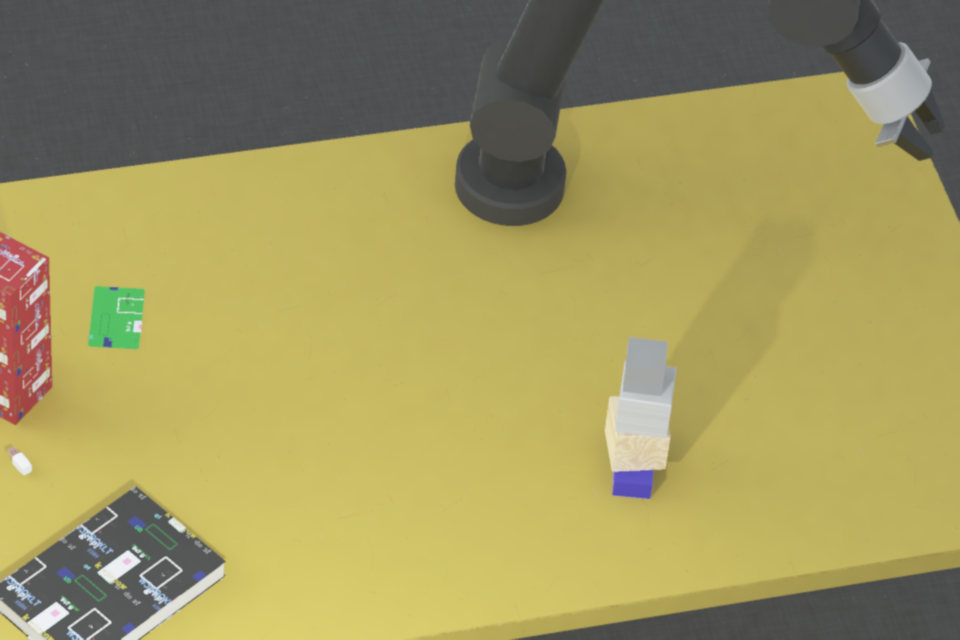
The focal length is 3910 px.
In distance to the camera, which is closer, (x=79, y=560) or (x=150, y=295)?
(x=79, y=560)

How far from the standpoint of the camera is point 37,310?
3947 mm

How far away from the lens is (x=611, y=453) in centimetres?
400.6

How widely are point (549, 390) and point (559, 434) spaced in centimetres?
6.1

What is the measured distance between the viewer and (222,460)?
4.012 meters

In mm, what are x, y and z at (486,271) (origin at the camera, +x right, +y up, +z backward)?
(7, 52, -4213)

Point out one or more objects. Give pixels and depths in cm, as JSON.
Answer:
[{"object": "card", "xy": [116, 317], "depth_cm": 413.3}, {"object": "plug", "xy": [20, 461], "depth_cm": 397.7}]

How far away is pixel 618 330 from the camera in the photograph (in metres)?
4.168

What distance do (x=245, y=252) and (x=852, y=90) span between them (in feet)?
2.211

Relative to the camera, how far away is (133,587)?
3.865 metres

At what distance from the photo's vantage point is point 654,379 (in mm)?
3919

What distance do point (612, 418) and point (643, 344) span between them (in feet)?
0.334

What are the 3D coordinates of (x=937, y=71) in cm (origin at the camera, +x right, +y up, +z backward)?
(66.3, 36.0, -565.9)

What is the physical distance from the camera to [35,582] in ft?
12.669

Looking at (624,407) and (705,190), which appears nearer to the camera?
(624,407)

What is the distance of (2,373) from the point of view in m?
3.975

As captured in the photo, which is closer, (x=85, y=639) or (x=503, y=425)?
(x=85, y=639)

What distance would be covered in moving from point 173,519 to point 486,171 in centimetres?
57.9
